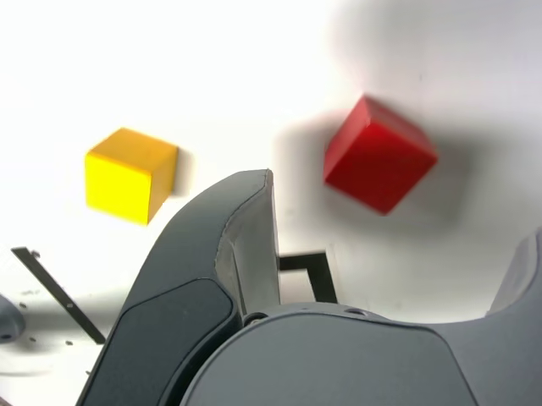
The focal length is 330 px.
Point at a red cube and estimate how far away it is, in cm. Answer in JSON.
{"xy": [378, 154], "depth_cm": 15.7}
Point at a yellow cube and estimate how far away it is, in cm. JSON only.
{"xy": [129, 172], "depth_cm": 18.5}
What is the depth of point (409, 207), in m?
0.215
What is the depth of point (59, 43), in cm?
19.0
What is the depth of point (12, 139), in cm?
23.5
